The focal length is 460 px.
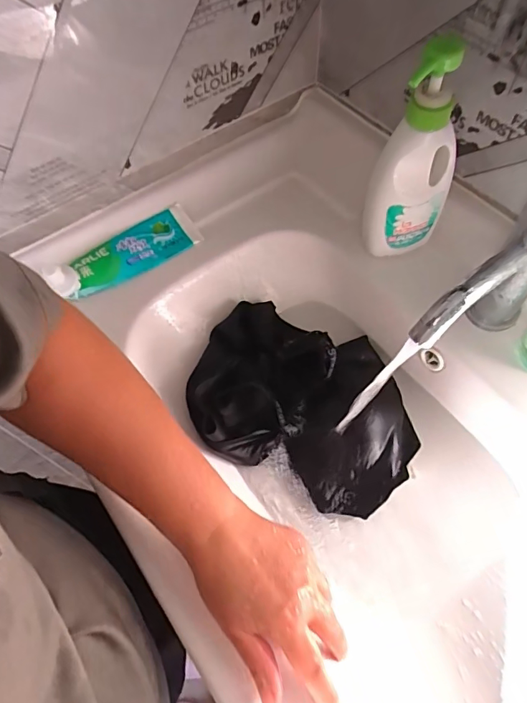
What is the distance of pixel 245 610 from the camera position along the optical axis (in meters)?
0.305

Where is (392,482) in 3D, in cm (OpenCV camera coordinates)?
(13.3, 13.5, 47.8)

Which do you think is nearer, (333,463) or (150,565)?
(150,565)

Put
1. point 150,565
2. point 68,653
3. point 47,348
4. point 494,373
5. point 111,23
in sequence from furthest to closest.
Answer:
point 494,373, point 111,23, point 150,565, point 47,348, point 68,653

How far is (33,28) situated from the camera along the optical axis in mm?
375

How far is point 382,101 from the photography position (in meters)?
0.543

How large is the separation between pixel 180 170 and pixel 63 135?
0.467ft

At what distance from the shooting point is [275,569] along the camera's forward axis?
318 mm

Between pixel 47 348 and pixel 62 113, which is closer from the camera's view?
pixel 47 348

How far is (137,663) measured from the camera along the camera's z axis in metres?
0.288

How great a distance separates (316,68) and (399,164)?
9.58 inches

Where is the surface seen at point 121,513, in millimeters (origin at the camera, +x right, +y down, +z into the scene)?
(-111, 126, 361)

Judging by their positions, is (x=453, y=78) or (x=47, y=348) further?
(x=453, y=78)

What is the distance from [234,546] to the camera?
31.9 centimetres

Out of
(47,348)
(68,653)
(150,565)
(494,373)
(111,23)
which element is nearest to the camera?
(68,653)

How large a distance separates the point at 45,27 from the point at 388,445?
486mm

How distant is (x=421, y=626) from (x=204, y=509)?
0.240 meters

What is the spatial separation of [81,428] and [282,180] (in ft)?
1.343

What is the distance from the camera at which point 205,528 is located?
0.319m

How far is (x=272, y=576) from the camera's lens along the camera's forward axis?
315 millimetres

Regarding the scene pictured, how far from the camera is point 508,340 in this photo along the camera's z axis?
18.95 inches

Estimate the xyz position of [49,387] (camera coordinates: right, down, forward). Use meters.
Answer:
(-0.140, 0.023, 0.303)

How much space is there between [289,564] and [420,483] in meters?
0.216
